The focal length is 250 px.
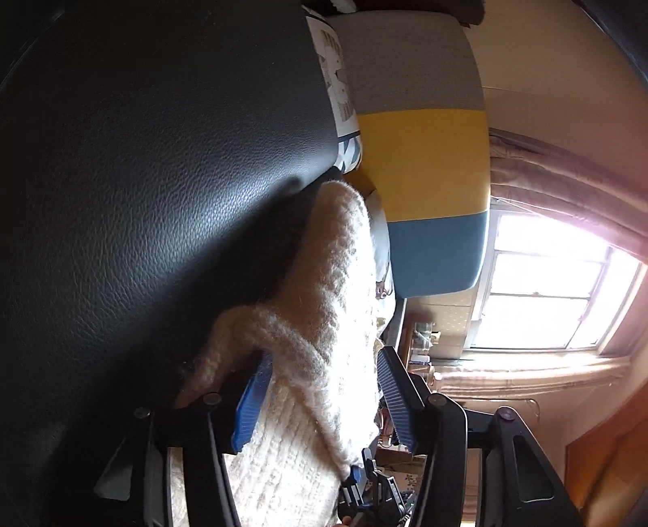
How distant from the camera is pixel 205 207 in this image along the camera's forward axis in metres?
0.099

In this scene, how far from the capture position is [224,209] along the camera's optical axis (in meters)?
0.111

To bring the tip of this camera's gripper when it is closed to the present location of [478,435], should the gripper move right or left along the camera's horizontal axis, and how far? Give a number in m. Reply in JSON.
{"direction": "right", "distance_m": 0.051}

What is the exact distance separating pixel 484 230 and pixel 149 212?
105.1cm

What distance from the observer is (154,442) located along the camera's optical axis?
2.06 inches

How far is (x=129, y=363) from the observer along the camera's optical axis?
6.9 cm

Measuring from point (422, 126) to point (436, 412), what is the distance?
816 millimetres

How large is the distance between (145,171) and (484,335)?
6.485ft

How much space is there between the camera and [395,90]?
1.839 feet

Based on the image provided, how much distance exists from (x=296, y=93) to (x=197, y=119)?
0.396 feet

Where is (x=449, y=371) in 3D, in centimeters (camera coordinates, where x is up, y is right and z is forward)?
(-61.8, 90.8, 155.3)

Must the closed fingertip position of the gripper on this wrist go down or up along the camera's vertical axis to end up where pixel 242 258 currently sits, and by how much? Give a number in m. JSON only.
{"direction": "up", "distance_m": 0.049}

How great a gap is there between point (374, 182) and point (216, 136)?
0.753 m

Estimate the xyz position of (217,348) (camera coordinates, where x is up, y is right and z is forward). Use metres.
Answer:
(-0.025, -0.042, 0.092)

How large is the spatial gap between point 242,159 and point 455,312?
1.573m

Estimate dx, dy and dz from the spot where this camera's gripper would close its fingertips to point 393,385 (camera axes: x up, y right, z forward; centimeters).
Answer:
(-0.5, 2.8, -4.1)

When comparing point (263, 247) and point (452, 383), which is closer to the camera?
point (263, 247)

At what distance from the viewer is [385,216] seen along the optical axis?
2.572 feet

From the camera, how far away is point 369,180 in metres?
0.765

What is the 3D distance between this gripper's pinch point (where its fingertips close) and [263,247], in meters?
0.069

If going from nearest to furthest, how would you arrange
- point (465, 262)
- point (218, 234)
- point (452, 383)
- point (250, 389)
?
point (250, 389) < point (218, 234) < point (465, 262) < point (452, 383)

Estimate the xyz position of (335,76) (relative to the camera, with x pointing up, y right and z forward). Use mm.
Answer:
(474, 30, 421)

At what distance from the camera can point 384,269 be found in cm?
78.5

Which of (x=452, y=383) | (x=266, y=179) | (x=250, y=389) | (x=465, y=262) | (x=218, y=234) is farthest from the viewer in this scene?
(x=452, y=383)

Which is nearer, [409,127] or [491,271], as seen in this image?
[409,127]

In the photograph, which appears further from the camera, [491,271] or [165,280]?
[491,271]

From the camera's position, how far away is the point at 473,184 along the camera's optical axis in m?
0.707
